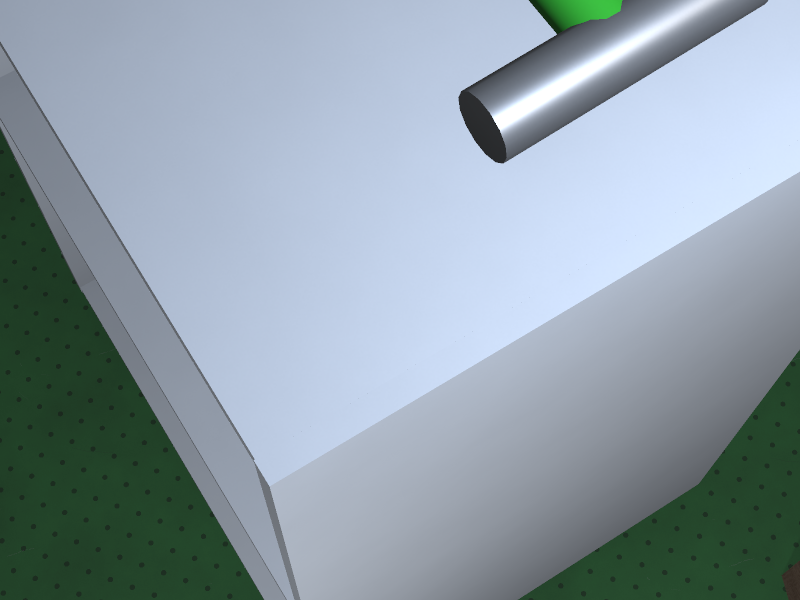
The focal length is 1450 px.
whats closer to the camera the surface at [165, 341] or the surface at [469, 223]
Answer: surface at [469, 223]
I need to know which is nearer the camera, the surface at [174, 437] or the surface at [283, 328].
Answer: surface at [283, 328]
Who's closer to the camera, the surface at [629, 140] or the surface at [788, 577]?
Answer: surface at [629, 140]
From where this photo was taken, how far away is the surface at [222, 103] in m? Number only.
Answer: 0.485
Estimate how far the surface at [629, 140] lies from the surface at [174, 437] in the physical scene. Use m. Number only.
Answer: 0.627
